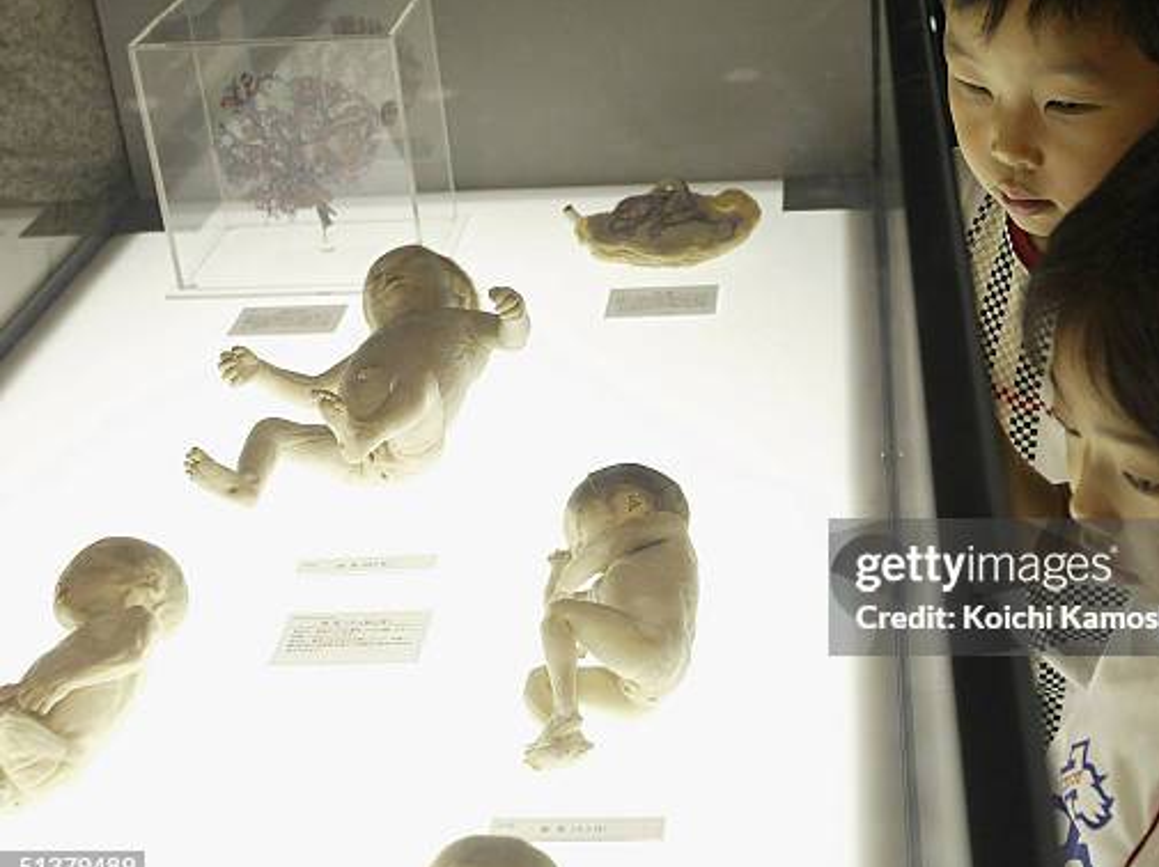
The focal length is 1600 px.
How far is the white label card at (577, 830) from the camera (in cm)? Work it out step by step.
Endpoints: (488, 830), (665, 828)
Physical span ≈ 13.3 cm
Span in the image = √((665 − 488)² + (830 − 828)²) = 177 px
Distance from the camera = focal length × physical span ÷ span in the image = 1600 × 13.3 ÷ 177 = 120.2 cm
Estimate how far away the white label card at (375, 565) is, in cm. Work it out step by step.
Endpoints: (295, 566), (438, 561)
Physical span ≈ 13.4 cm
Span in the image = √((438 − 295)² + (566 − 561)²) = 143 px
Distance from the camera = focal length × physical span ÷ span in the image = 1600 × 13.4 ÷ 143 = 149.9 cm
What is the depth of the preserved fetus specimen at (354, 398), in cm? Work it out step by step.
Endpoints: (198, 485), (516, 290)
Physical span ≈ 36.4 cm
Span in the image = √((516 − 198)² + (485 − 290)²) = 373 px
Distance from the camera = focal length × physical span ÷ span in the image = 1600 × 36.4 ÷ 373 = 156.1 cm
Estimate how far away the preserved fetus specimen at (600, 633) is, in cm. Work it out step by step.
Endpoints: (635, 462), (577, 758)
Physical span ≈ 24.2 cm
Span in the image = √((635 − 577)² + (758 − 462)²) = 302 px
Distance from the camera = focal length × physical span ÷ span in the image = 1600 × 24.2 ÷ 302 = 128.2 cm
